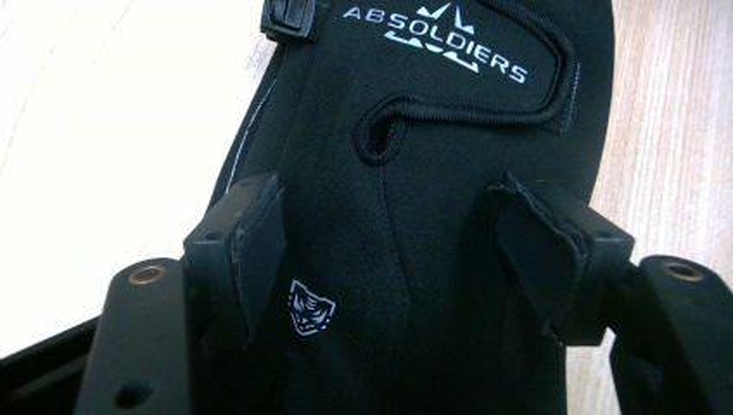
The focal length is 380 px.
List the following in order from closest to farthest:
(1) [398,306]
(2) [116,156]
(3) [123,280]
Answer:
(3) [123,280], (1) [398,306], (2) [116,156]

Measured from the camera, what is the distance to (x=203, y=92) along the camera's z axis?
0.385 ft

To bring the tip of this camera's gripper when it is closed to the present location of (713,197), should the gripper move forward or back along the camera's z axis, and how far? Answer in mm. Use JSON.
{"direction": "forward", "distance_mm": 23}

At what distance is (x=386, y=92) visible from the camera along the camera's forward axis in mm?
88

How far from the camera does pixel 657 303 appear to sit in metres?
0.056

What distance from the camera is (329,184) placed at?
87 mm

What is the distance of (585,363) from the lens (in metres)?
0.113

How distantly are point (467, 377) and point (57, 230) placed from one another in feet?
0.381

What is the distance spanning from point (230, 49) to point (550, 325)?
120 millimetres

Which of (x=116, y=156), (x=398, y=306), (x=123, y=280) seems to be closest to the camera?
(x=123, y=280)

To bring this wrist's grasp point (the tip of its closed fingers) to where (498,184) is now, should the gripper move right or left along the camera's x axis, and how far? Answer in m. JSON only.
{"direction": "right", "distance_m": 0.028}

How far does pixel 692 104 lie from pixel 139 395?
0.606ft

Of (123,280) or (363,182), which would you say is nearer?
(123,280)

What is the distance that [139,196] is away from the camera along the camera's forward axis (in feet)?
0.357

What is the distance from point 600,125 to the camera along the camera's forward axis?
99 mm

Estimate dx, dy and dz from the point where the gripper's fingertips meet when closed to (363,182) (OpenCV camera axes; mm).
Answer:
(-5, -1, -21)

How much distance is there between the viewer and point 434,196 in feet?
0.292

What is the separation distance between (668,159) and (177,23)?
0.174 m

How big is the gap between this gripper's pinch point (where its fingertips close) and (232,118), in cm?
5.3

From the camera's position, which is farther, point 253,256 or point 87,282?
point 87,282

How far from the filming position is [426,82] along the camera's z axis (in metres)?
0.089

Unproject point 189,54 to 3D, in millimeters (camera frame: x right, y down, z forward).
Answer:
(-57, -49, 119)

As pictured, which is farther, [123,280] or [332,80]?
[332,80]

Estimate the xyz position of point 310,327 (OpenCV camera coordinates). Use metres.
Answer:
(-0.013, 0.028, 0.087)

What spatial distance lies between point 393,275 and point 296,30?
6.4 centimetres

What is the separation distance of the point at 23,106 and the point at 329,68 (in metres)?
0.095

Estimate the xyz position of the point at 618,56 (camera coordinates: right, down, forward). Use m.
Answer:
(0.093, -0.056, 0.138)
